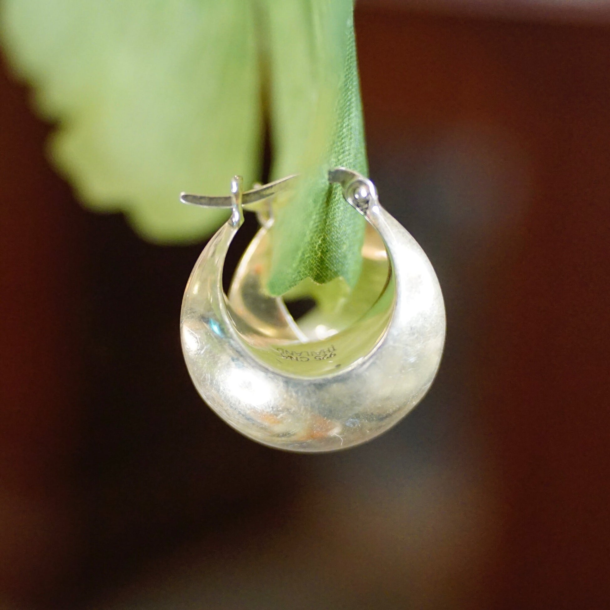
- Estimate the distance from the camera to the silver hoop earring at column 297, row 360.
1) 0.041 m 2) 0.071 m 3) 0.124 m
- 2
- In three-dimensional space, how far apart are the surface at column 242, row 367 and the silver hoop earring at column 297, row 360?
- 0.007 m
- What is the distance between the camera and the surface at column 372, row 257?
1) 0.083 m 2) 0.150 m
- 1
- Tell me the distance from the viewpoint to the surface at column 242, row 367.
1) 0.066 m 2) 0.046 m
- 1
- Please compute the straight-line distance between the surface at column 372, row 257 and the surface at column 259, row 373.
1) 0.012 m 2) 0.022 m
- 2
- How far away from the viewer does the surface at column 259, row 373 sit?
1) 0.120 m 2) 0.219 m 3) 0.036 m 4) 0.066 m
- 4
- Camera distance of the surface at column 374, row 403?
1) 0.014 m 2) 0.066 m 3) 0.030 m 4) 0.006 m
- 2
